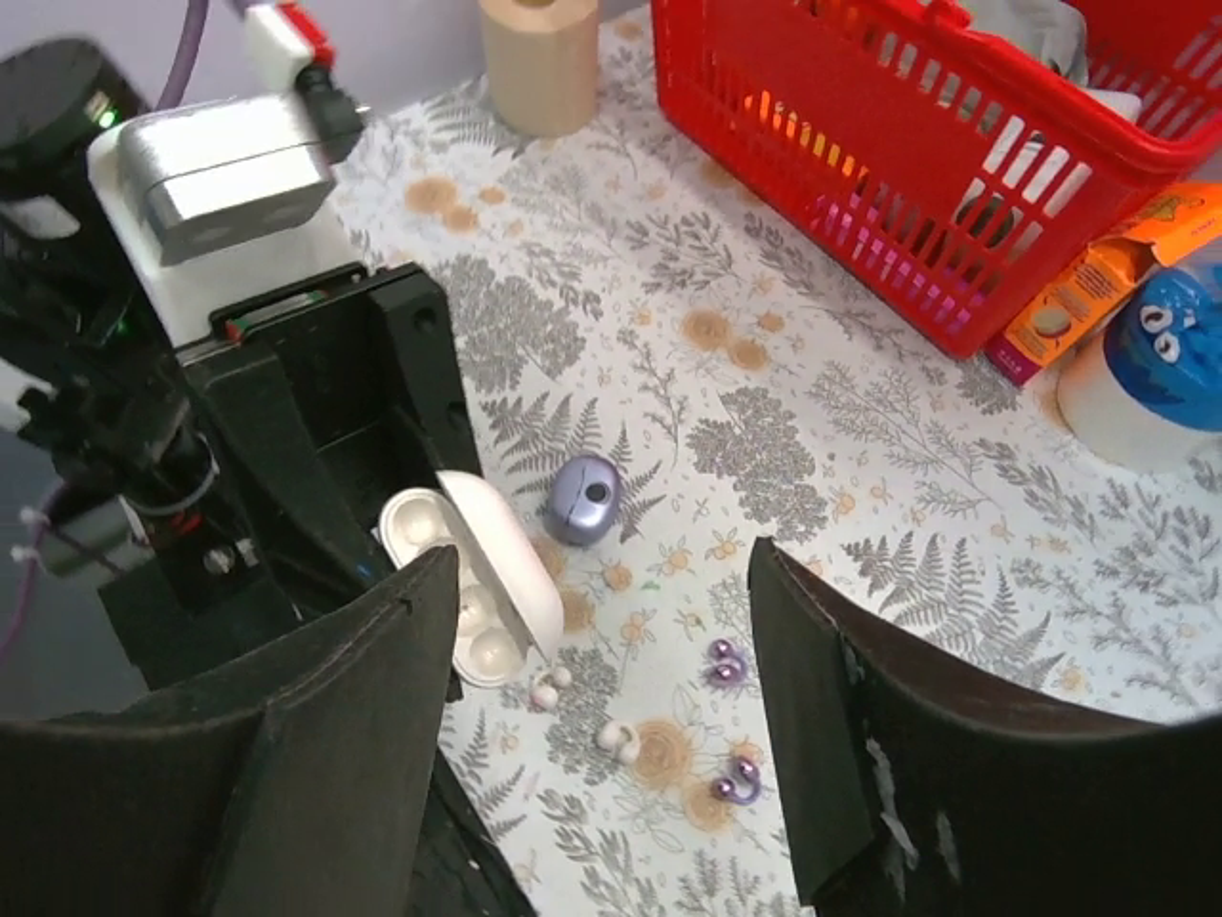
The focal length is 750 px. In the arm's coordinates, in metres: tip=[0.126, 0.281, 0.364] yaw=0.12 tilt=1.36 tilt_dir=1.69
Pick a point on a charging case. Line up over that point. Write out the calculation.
Charging case: pixel (510, 612)
Going straight down, the gripper lands at: (605, 765)
Gap right in the picture ≈ -0.029 m
Gap up in the picture ≈ 0.014 m
Picture right, in the arm's axes = (cos(yaw), sin(yaw)) = (cos(0.12), sin(0.12)) = (0.993, 0.120)
Picture up, in the arm's axes = (-sin(yaw), cos(yaw)) = (-0.120, 0.993)
Move = gap right × picture right + gap up × picture up = -0.029 × (0.993, 0.120) + 0.014 × (-0.120, 0.993) = (-0.030, 0.010) m
Goal = tip + move = (0.126, 0.281) + (-0.030, 0.010) = (0.096, 0.291) m
Length of the move = √((-0.030)² + 0.010²) = 0.032 m
Lined up before the move (within 0.02 m)? 0.032 ≥ 0.02, so no
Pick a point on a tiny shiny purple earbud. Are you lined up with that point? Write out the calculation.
Tiny shiny purple earbud: pixel (749, 778)
Going straight down, the gripper lands at: (605, 765)
Gap right in the picture ≈ 0.086 m
Gap up in the picture ≈ -0.008 m
Picture right, in the arm's axes = (cos(yaw), sin(yaw)) = (cos(0.12), sin(0.12)) = (0.993, 0.120)
Picture up, in the arm's axes = (-sin(yaw), cos(yaw)) = (-0.120, 0.993)
Move = gap right × picture right + gap up × picture up = 0.086 × (0.993, 0.120) + (-0.008) × (-0.120, 0.993) = (0.086, 0.002) m
Goal = tip + move = (0.126, 0.281) + (0.086, 0.002) = (0.212, 0.283) m
Length of the move = √(0.086² + 0.002²) = 0.086 m
Lined up (within 0.02 m)? 0.086 ≥ 0.02, so no
